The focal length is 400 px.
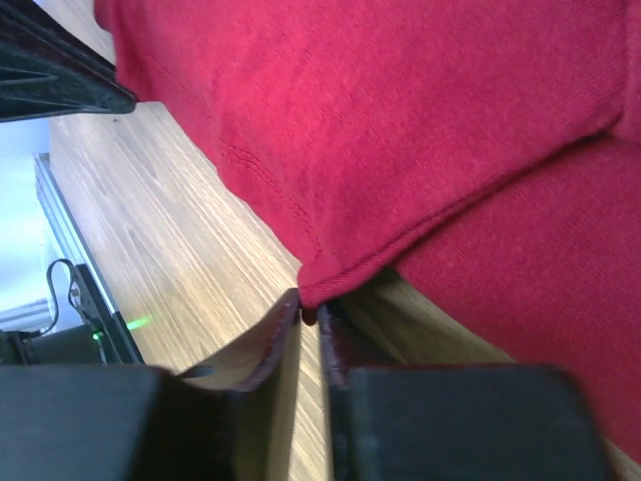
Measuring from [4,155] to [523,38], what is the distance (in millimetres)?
617

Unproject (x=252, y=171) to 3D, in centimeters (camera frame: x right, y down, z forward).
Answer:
(-2.7, -2.8, 15.6)

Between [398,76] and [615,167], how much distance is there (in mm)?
47

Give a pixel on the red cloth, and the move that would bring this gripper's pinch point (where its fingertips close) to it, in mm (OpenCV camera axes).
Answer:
(421, 120), offset (27, -46, -63)

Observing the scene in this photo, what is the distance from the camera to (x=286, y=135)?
12.0 centimetres

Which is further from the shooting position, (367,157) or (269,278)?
(269,278)

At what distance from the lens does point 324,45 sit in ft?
0.342

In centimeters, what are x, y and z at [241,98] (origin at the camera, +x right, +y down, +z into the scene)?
(-2.8, -4.9, 13.5)

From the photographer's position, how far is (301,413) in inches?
6.96

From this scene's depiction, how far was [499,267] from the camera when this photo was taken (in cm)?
8.0

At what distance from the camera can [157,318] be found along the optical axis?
0.970 ft

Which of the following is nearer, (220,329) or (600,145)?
(600,145)

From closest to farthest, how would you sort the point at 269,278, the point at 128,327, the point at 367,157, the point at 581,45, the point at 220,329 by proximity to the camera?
1. the point at 581,45
2. the point at 367,157
3. the point at 269,278
4. the point at 220,329
5. the point at 128,327

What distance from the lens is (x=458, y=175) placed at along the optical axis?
82 mm

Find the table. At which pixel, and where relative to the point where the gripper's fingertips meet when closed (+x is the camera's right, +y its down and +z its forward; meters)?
[200, 261], offset (-0.063, -0.009, 0.074)

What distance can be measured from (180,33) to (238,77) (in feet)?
0.144

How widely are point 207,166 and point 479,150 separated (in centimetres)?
14.9

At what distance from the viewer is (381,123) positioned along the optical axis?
94 millimetres

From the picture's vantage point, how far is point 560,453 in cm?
2.9
